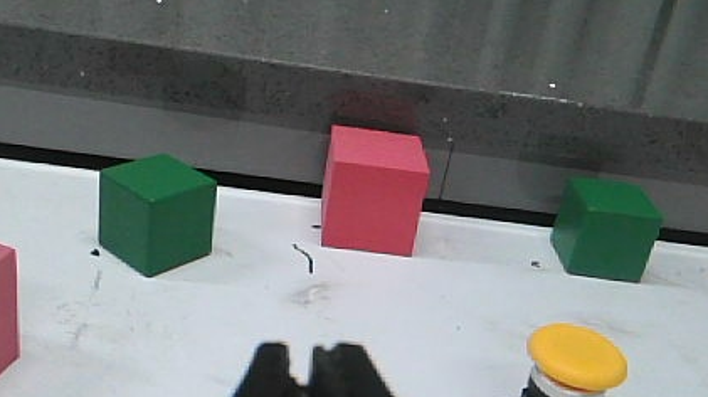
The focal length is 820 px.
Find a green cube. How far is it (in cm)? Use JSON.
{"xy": [155, 214], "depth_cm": 44.7}
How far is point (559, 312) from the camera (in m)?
0.494
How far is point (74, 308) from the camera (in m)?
0.429
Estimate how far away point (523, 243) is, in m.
0.568
